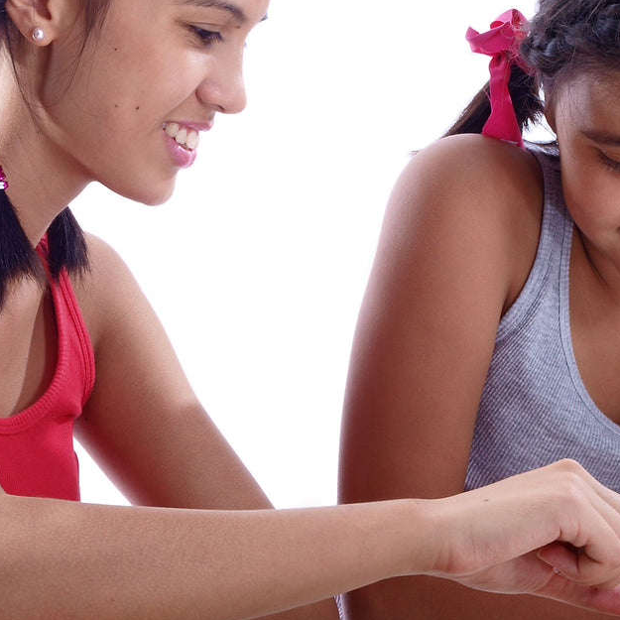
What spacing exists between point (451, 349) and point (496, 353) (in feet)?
0.34

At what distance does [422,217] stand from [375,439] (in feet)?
0.67

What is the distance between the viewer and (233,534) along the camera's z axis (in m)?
0.76

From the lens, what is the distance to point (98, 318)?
1.14 meters

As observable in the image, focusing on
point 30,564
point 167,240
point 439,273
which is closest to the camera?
point 30,564

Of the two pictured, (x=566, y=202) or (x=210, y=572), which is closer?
(x=210, y=572)

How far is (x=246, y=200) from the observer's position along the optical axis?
2.48m

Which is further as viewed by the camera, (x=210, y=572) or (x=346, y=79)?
(x=346, y=79)

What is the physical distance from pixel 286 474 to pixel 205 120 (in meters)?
1.56

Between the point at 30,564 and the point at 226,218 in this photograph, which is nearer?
the point at 30,564

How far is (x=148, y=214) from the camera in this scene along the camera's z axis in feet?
7.97

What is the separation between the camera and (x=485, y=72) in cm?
259

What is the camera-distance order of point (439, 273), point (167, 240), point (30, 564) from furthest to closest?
point (167, 240) > point (439, 273) > point (30, 564)

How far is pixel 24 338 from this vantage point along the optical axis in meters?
1.07

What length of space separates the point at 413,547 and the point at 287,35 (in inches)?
72.9

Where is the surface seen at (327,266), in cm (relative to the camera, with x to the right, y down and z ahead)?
(4, -9, 256)

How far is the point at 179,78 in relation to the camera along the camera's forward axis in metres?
0.93

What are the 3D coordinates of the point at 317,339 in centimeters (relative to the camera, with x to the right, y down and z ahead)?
(2, 6, 255)

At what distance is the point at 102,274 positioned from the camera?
1159 millimetres

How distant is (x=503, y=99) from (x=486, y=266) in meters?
0.19

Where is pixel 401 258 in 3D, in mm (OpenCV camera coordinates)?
(82, -46, 1125)

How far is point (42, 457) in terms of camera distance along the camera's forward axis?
106 cm

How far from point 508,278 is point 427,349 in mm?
120
